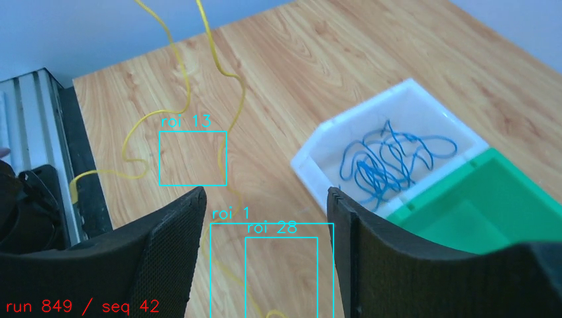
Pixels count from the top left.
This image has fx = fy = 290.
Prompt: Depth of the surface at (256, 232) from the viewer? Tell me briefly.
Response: Roughly 33.9 centimetres from the viewpoint.

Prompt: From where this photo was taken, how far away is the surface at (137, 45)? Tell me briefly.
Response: 52.5 centimetres from the camera.

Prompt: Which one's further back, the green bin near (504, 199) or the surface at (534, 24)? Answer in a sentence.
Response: The surface at (534, 24) is deeper.

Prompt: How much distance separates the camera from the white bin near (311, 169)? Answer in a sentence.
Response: I'd say 33.4 centimetres.

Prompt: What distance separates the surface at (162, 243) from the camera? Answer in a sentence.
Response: It's 9.2 centimetres away.

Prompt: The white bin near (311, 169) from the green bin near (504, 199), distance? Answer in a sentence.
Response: That's roughly 21.1 centimetres.

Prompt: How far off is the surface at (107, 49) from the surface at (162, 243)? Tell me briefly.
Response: About 54.2 centimetres apart.

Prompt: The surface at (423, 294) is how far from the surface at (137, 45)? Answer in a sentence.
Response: My estimate is 60.0 centimetres.

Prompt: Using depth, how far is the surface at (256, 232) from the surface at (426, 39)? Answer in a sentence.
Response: They're about 45.5 centimetres apart.

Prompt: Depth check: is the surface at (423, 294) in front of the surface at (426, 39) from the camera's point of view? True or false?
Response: true

